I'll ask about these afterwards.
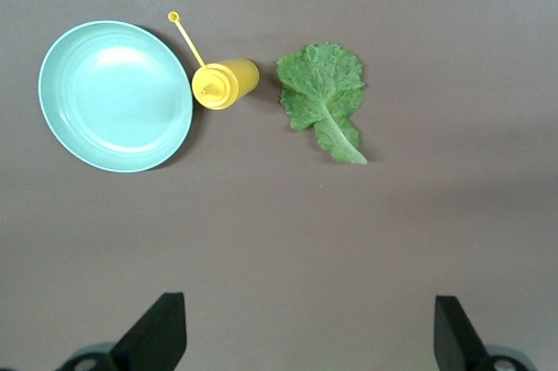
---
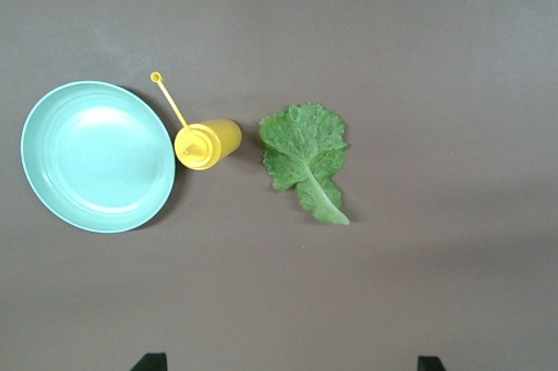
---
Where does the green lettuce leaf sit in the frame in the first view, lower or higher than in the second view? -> higher
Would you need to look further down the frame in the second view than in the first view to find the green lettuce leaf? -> yes
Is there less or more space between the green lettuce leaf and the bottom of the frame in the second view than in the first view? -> less
